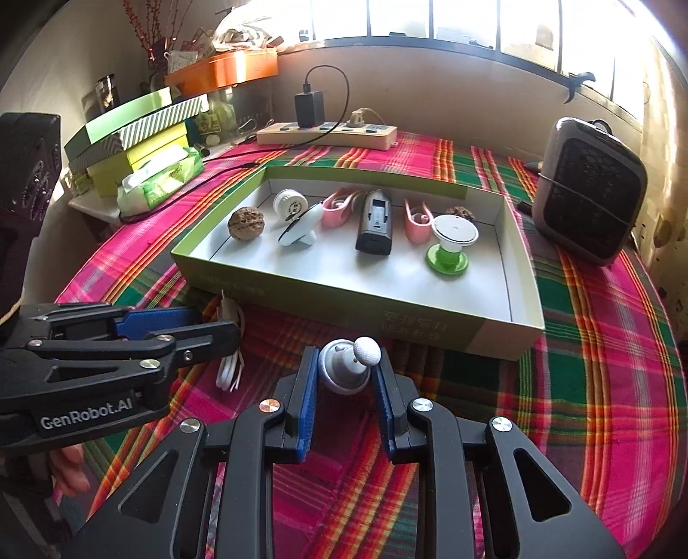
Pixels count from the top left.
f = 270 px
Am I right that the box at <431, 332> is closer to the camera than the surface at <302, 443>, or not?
no

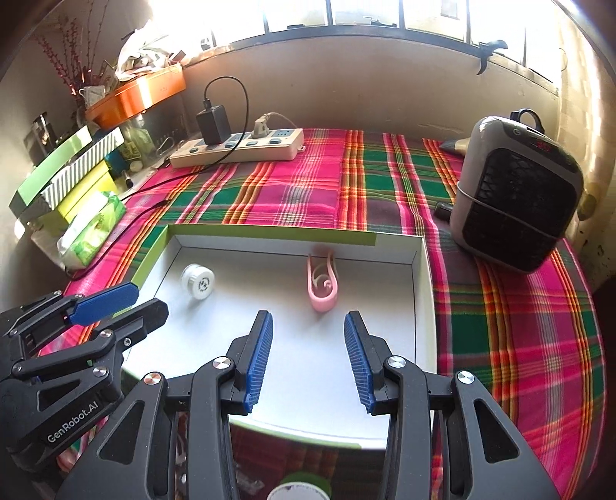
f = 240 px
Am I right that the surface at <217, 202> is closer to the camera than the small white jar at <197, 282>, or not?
no

